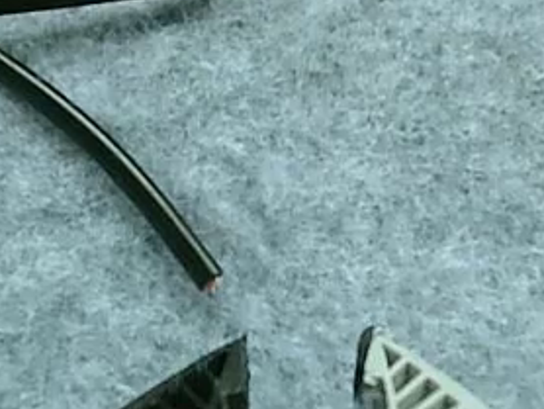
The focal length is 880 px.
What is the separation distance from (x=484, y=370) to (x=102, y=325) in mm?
59

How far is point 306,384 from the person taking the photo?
0.135 metres

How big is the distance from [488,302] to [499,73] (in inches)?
1.42

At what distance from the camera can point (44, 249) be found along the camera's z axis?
0.139 metres

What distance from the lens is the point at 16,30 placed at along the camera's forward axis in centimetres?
14.3

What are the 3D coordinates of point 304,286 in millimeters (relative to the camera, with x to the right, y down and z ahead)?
(5, 13, 136)

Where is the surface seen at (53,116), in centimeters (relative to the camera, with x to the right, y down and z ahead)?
(-3.4, -1.4, 14.0)

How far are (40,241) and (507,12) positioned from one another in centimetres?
8.2

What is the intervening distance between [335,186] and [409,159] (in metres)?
0.012

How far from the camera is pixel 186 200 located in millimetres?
139

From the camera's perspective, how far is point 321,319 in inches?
5.34

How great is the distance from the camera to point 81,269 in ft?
0.454

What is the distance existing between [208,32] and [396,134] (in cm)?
3.4

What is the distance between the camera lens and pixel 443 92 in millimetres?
139

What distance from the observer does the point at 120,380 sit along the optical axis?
136 millimetres

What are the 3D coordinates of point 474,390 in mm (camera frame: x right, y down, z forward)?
(31, 29, 134)

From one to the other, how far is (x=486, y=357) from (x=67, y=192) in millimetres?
70

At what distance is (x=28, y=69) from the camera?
0.461 ft
